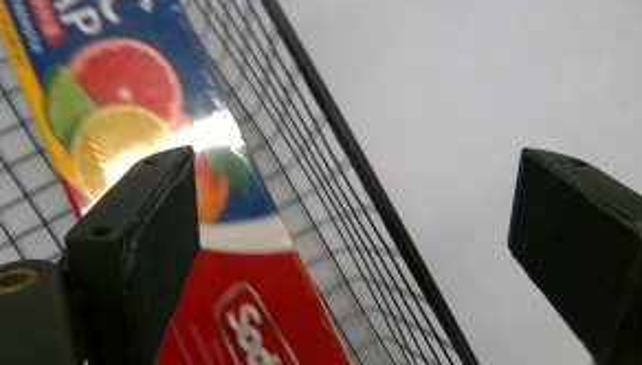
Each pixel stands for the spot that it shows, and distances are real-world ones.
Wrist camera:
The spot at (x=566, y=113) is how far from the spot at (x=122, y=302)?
About 21.8 centimetres, straight-line.

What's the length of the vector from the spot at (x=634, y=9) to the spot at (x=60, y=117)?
My estimate is 26.1 centimetres.

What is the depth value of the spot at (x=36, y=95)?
Depth: 13.3 centimetres.

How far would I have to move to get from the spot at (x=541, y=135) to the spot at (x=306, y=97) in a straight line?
That's roughly 11.0 centimetres.

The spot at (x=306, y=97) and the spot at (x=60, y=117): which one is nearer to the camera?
Closer: the spot at (x=60, y=117)

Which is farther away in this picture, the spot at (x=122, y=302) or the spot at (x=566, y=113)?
It's the spot at (x=566, y=113).

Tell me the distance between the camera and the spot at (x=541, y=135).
The spot at (x=541, y=135) sits about 22.2 centimetres away.

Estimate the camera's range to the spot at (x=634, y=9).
Depth: 23.7 centimetres.

